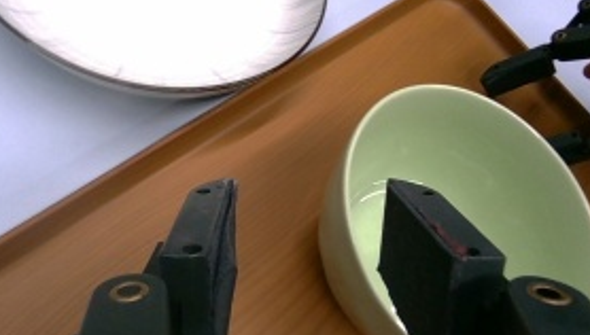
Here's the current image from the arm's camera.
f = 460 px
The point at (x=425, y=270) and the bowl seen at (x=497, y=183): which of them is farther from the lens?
the bowl seen at (x=497, y=183)
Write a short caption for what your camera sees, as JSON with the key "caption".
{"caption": "A black gripper reaching over the rim of a pale green bowl on a brown tray, with a white dish nearby"}
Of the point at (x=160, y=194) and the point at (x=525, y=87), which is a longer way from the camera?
the point at (x=525, y=87)
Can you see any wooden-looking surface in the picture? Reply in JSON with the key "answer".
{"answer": "yes"}
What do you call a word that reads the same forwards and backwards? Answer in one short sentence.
It is called a palindrome.
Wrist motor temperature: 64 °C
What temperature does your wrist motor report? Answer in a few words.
64 °C
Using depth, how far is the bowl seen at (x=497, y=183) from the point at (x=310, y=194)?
116 millimeters
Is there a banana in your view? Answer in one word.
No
